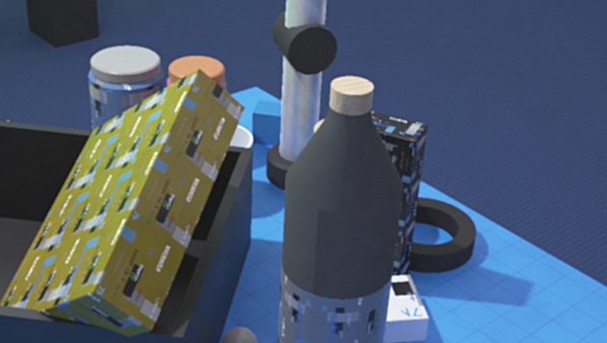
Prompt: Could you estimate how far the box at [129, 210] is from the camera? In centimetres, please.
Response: 70.1 cm

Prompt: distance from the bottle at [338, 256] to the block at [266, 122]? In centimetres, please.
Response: 54.1 cm

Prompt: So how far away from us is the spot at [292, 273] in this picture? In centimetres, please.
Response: 69.6 cm

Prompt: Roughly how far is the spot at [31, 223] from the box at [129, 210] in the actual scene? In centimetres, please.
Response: 36.0 cm

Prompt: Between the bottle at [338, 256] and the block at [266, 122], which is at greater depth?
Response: the block

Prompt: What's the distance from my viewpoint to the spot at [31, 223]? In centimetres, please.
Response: 101.8 cm

